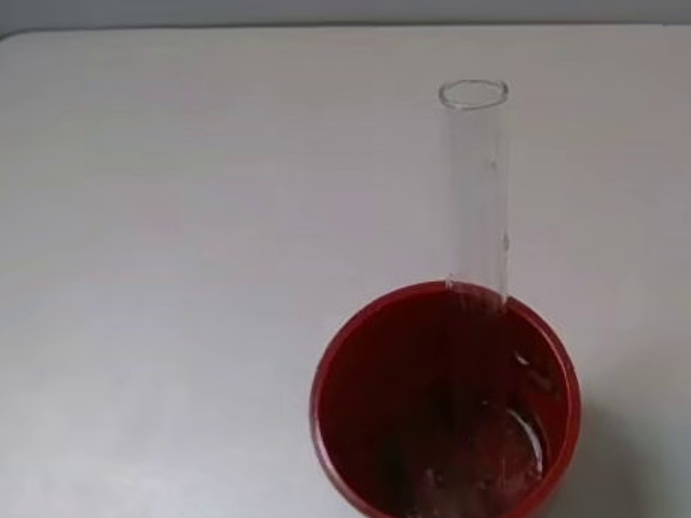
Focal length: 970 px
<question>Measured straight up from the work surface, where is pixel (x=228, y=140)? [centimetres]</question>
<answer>0.0 centimeters.</answer>
